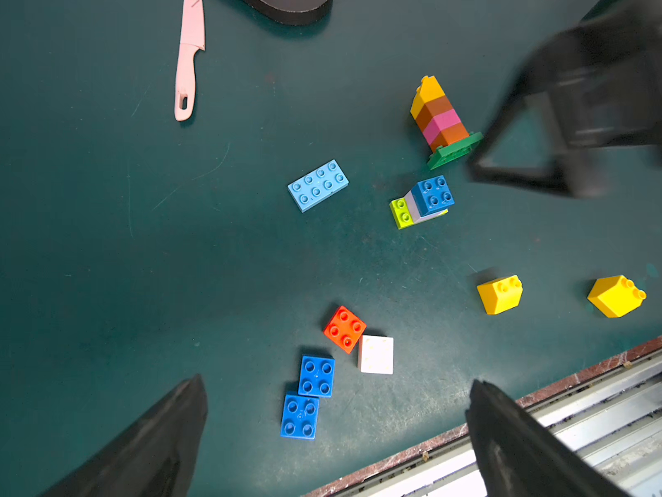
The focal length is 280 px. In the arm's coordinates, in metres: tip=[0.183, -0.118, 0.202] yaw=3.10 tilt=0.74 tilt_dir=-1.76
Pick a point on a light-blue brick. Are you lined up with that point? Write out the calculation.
Light-blue brick: at (324, 182)
Where the gripper would land if it went straight down: (312, 348)
Offset right in the picture ≈ 0.008 m
Offset up in the picture ≈ 0.165 m
Picture right, in the arm's axes = (cos(yaw), sin(yaw)) = (cos(3.10), sin(3.10)) = (-0.999, 0.042)
Picture up, in the arm's axes = (-sin(yaw), cos(yaw)) = (-0.042, -0.999)
Move = offset right * picture right + offset up * picture up = 0.008 * (-0.999, 0.042) + 0.165 * (-0.042, -0.999) = (-0.015, -0.164) m
New position = tip + move = (0.183, -0.118) + (-0.015, -0.164) = (0.168, -0.282) m
Length of the move = sqrt((-0.015)^2 + (-0.164)^2) = 0.165 m
Lined up (within 0.02 m)? 0.165 >= 0.02, so no
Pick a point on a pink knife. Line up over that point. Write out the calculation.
Pink knife: at (191, 38)
Where the gripper would land if it went straight down: (312, 348)
Offset right in the picture ≈ -0.155 m
Offset up in the picture ≈ 0.336 m
Picture right, in the arm's axes = (cos(yaw), sin(yaw)) = (cos(3.10), sin(3.10)) = (-0.999, 0.042)
Picture up, in the arm's axes = (-sin(yaw), cos(yaw)) = (-0.042, -0.999)
Move = offset right * picture right + offset up * picture up = -0.155 * (-0.999, 0.042) + 0.336 * (-0.042, -0.999) = (0.141, -0.342) m
New position = tip + move = (0.183, -0.118) + (0.141, -0.342) = (0.324, -0.460) m
Length of the move = sqrt(0.141^2 + (-0.342)^2) = 0.370 m
Lined up before the move (within 0.02 m)? 0.370 >= 0.02, so no
